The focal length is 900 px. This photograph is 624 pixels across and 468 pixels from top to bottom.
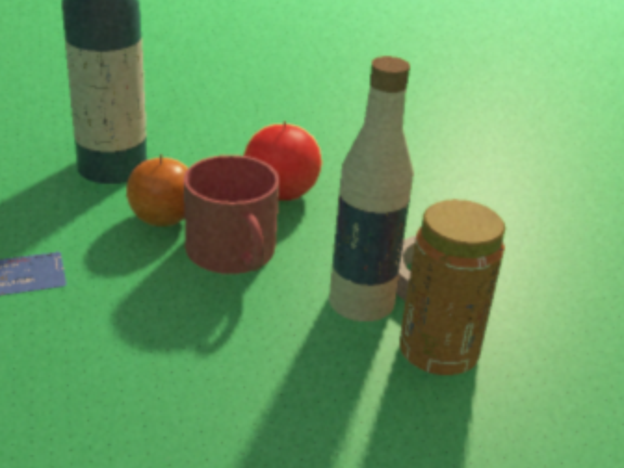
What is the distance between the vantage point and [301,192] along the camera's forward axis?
92.2 cm

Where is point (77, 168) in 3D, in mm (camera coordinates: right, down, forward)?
(-255, -72, 972)

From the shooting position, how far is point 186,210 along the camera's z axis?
0.827 m

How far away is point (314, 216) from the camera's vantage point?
92.7cm

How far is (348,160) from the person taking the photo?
2.385 feet

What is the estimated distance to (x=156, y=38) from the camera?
1283 millimetres

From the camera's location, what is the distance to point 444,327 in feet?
2.316

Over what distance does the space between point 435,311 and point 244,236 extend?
0.204 meters

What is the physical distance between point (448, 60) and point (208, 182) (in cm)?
54.7

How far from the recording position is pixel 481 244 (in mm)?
665

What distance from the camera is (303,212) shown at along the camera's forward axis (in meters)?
0.931

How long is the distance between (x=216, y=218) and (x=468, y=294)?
0.799 feet

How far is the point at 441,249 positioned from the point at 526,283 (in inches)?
8.40

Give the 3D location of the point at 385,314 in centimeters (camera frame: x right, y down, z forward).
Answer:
(6.5, 7.2, 79.8)
